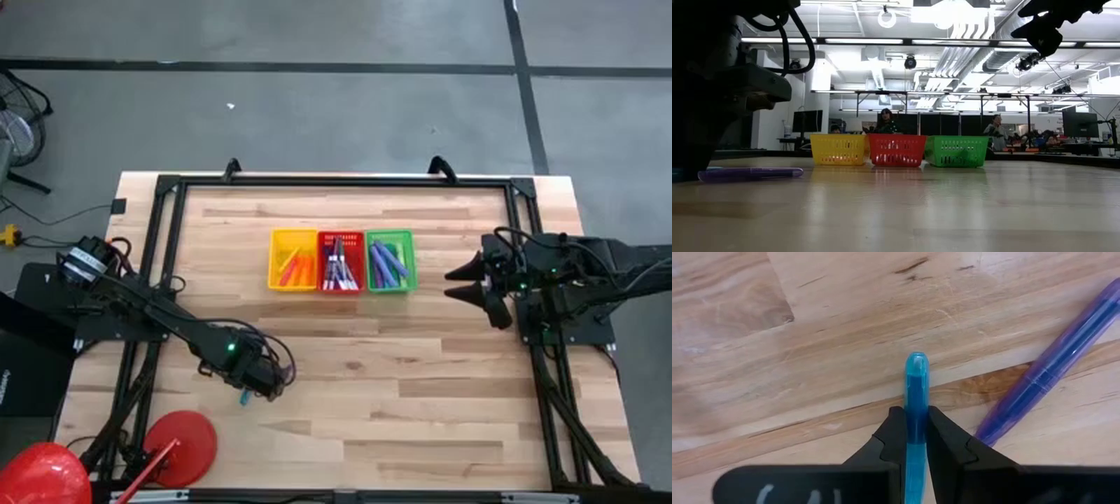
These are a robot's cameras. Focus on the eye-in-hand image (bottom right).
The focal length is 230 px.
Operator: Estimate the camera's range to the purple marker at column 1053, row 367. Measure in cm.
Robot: Roughly 7.8cm from the viewpoint.
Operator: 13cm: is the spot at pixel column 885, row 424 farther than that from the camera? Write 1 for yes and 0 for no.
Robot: 0
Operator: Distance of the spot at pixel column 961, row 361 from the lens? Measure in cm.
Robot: 7.9cm or so.
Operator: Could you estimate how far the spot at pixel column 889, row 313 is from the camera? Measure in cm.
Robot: Looks like 7.5cm.
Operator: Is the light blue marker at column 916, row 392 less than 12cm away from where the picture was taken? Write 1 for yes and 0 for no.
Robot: 1
